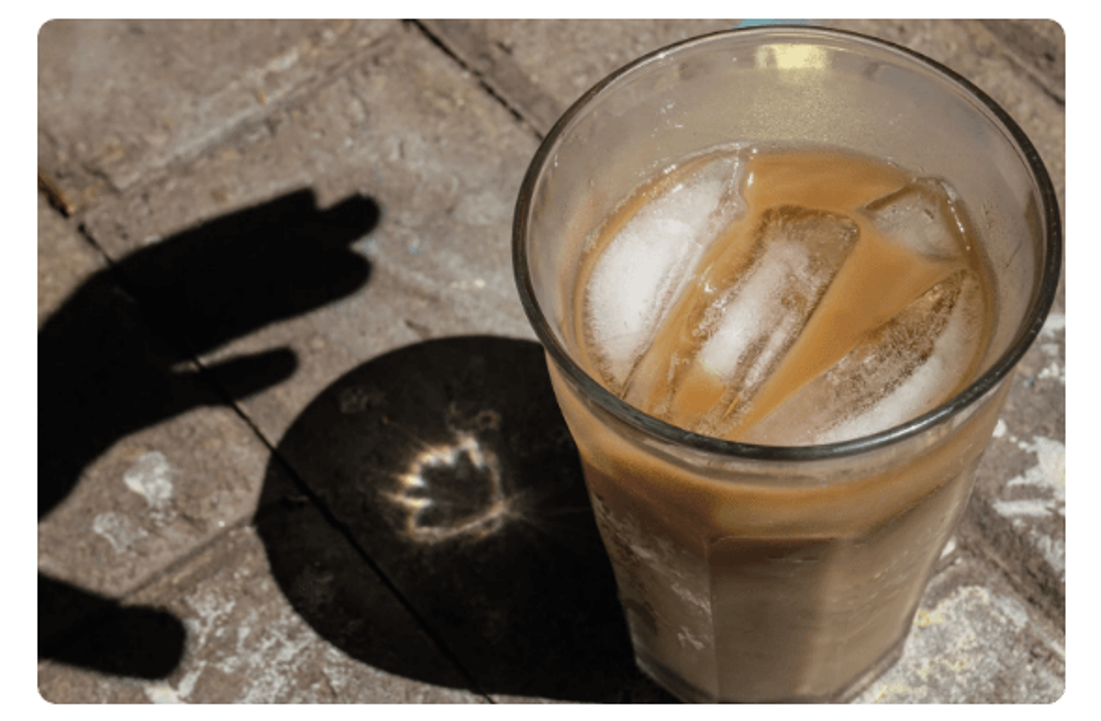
The direct distance between the ice cube near (657, 264) and the clear glass tumbler near (782, 510) works out to 5.4 cm.
Tip to tip, the clear glass tumbler measures about 11.6 cm.
The glass rim has a depth from the camera of 26.3 cm.
The real-world width of the clear glass tumbler is close to 8.0 cm.
Taking depth into account, the glass rim near (815, 449) and the large ice cube near (886, 372) are 3.4 cm apart.
